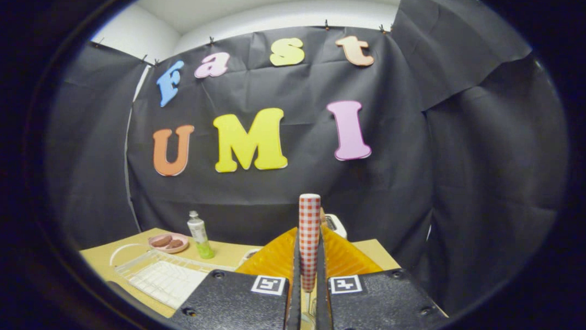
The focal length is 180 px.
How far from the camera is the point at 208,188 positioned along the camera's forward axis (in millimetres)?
772

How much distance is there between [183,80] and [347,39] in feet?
3.376

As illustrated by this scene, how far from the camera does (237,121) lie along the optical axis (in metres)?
0.772

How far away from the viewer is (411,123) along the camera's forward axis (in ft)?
2.300

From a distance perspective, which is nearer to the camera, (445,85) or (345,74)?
(445,85)

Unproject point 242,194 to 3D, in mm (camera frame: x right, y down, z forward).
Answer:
(-226, 150, 758)

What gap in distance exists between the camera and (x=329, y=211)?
72.9 cm

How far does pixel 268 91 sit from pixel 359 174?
0.606m

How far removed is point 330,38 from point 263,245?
132.7cm

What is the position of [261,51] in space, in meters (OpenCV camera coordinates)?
(-0.195, -0.720, 0.774)

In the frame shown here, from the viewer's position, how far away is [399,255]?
693 millimetres

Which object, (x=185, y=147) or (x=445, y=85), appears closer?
(x=445, y=85)

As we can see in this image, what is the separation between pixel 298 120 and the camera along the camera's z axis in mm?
752

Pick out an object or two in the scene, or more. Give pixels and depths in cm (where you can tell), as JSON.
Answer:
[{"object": "table", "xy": [223, 254], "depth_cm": 57.4}, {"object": "small bottle", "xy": [199, 235], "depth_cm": 51.6}, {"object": "spoon", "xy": [309, 240]}, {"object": "pink dish", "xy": [168, 243]}]

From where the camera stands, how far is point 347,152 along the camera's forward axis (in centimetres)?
72.5

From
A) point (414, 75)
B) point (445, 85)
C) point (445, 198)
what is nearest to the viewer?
point (445, 85)

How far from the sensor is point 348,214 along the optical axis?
2.369ft

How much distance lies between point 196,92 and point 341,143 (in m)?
0.837
